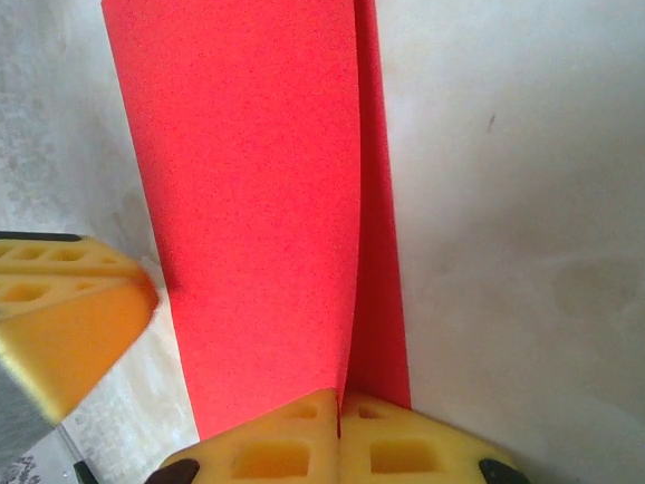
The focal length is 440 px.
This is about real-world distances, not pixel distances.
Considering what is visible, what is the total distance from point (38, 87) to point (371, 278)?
21.5 centimetres

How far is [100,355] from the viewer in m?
0.124

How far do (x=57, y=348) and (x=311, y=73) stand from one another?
97 millimetres

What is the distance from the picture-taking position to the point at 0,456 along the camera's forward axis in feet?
0.398

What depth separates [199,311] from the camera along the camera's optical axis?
0.137 m

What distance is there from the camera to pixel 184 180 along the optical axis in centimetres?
12.2

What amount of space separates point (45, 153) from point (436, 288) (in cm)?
24.6

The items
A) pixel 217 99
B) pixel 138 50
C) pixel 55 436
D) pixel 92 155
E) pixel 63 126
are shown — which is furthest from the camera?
pixel 55 436

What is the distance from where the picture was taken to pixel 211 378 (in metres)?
0.145

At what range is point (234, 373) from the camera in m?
0.130

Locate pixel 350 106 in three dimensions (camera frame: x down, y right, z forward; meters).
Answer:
(-0.022, 0.005, 0.071)

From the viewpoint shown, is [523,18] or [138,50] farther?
[138,50]

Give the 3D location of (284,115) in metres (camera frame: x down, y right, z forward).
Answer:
(-0.024, -0.007, 0.084)

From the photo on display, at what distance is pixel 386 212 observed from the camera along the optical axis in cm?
7.1

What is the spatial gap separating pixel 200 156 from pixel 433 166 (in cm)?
6.9

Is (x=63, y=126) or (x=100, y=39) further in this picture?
(x=63, y=126)

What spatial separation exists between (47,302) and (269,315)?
59mm

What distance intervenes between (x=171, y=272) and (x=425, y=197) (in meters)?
0.106

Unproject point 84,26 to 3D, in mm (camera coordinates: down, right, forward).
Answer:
(-73, -80, 149)

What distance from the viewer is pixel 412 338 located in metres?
0.075

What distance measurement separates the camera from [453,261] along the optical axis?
6.5 cm

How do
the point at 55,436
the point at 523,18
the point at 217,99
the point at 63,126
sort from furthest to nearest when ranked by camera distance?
1. the point at 55,436
2. the point at 63,126
3. the point at 217,99
4. the point at 523,18

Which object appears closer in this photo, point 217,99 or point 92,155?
point 217,99
